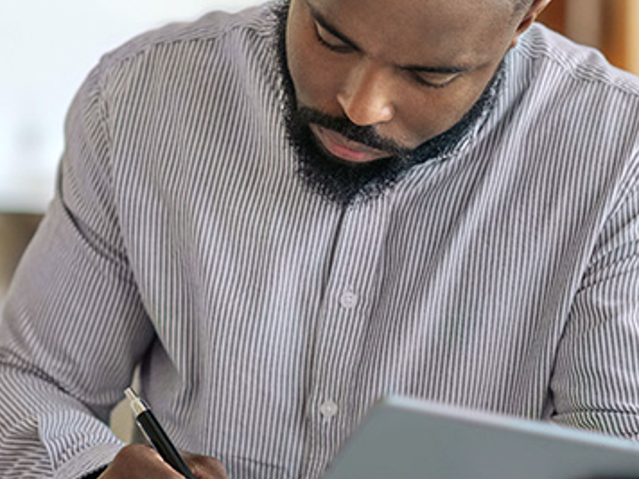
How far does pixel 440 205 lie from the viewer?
1.35 meters

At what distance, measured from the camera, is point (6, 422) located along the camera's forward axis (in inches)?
52.3

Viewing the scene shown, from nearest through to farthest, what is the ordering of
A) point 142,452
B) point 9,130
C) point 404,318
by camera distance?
point 142,452 → point 404,318 → point 9,130

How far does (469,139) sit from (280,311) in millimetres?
248

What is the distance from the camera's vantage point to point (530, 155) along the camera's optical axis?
1349 millimetres

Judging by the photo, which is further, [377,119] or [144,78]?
[144,78]

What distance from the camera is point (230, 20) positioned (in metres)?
1.49

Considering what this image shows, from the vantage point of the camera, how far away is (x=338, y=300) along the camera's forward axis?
1338mm

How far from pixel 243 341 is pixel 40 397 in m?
0.20

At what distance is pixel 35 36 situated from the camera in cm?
335

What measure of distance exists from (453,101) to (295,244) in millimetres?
256

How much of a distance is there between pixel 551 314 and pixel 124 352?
446mm

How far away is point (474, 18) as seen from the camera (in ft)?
3.67

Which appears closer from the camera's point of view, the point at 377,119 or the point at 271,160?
the point at 377,119

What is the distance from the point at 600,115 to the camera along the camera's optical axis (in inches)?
53.0

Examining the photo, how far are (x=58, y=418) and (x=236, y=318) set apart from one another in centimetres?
19

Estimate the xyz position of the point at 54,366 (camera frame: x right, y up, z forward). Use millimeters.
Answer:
(-262, -127, 1415)

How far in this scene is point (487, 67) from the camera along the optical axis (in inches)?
46.5

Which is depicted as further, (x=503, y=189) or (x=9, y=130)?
(x=9, y=130)

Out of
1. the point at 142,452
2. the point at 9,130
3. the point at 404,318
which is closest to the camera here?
the point at 142,452

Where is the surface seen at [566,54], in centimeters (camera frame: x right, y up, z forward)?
(25, 19, 142)

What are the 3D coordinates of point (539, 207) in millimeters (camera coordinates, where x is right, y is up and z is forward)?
(212, 31, 1326)

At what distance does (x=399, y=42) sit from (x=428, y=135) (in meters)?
0.13
